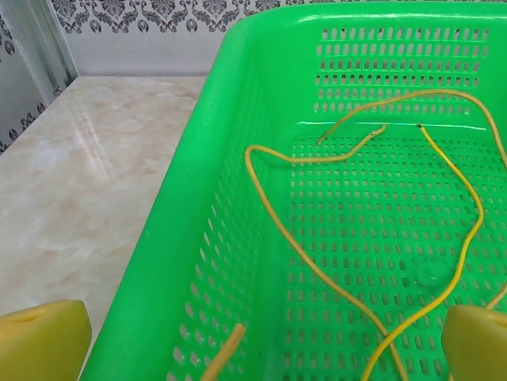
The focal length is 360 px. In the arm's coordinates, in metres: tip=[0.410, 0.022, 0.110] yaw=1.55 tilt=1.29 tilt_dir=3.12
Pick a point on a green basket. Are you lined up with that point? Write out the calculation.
Green basket: pixel (206, 197)
Spot straight below the gripper: below the image
Error right in the image ~ -0.024 m
Error up in the image ~ 0.057 m
Image right, in the arm's axes = (cos(yaw), sin(yaw)) = (cos(1.55), sin(1.55)) = (0.021, 1.000)
Image up, in the arm's axes = (-sin(yaw), cos(yaw)) = (-1.000, 0.021)
Move = error right * image right + error up * image up = -0.024 * (0.021, 1.000) + 0.057 * (-1.000, 0.021) = (-0.058, -0.023) m
Target = tip + move = (0.410, 0.022) + (-0.058, -0.023) = (0.352, -0.001) m
Length of the move = sqrt((-0.058)**2 + (-0.023)**2) = 0.062 m
Lined up (within 0.02 m)? 0.062 >= 0.02, so no
